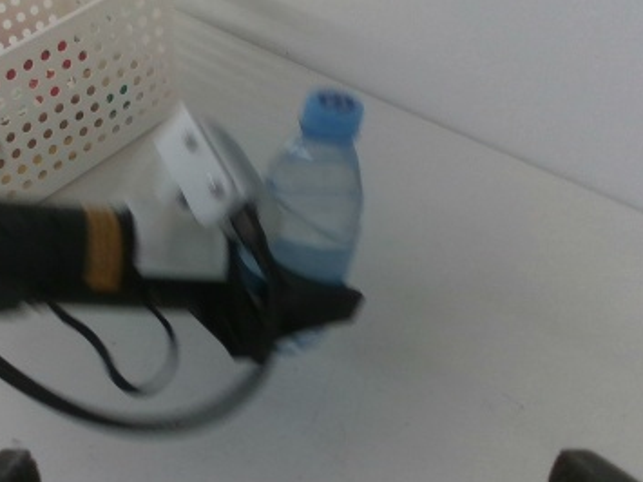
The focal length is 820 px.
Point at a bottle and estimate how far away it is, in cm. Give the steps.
Pixel: (314, 173)
Opposite edges: (312, 277), (316, 91)
Size in pixels = sqrt((316 - 312)^2 + (277 - 91)^2) = 186 px
Actual size ≈ 10.1 cm
Depth = focal length * actual size / size in pixels = 820 * 10.1 / 186 = 44.5 cm
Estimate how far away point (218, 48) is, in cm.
78.6
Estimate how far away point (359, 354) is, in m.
0.553
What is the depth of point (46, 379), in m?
0.556
